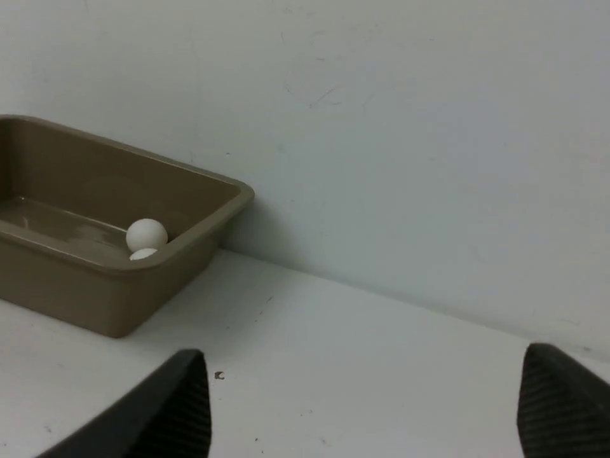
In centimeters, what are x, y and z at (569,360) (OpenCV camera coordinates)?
(4.9, 2.4, 10.4)

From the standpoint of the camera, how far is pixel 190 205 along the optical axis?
2.110 ft

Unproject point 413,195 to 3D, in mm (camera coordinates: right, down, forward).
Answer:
(113, -35, 597)

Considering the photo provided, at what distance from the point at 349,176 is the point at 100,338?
28.4 cm

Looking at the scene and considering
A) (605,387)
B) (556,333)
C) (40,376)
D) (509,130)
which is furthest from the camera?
(556,333)

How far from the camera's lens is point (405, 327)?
59.7cm

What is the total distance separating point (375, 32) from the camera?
1.782 ft

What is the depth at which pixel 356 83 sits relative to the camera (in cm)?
56.7

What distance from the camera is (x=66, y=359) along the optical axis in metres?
0.471

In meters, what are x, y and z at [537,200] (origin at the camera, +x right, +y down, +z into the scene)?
(0.232, -0.028, 0.564)

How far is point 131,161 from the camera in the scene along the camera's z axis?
0.641 m

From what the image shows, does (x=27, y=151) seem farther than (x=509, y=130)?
Yes

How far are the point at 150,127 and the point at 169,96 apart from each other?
1.71 inches

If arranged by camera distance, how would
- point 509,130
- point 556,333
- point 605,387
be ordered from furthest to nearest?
point 556,333 > point 509,130 > point 605,387

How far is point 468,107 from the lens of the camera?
1.793 ft

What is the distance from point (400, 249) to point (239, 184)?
18.7 cm

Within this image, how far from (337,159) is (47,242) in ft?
0.934

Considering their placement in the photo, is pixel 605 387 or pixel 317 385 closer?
pixel 605 387

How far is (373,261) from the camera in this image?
0.639 metres

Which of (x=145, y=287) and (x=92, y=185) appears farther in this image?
(x=92, y=185)

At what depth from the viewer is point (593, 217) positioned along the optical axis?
55.6 centimetres

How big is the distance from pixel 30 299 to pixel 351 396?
283 millimetres

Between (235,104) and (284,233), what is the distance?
15.0 centimetres
